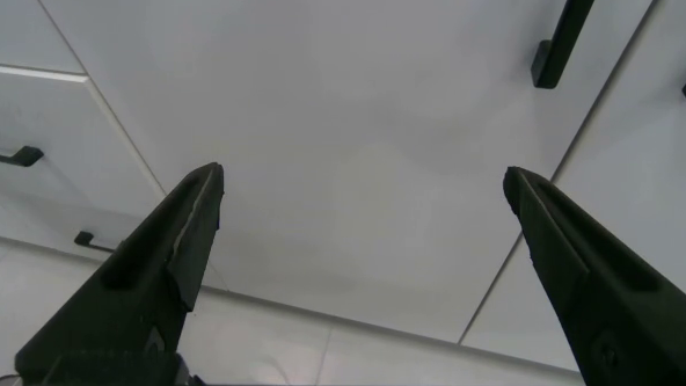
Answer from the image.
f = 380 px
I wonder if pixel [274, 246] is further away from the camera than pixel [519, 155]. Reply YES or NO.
YES.
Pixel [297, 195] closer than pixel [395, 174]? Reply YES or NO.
NO.
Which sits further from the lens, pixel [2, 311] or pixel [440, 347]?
It would be pixel [2, 311].
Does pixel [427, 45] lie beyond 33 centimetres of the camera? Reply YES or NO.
NO.
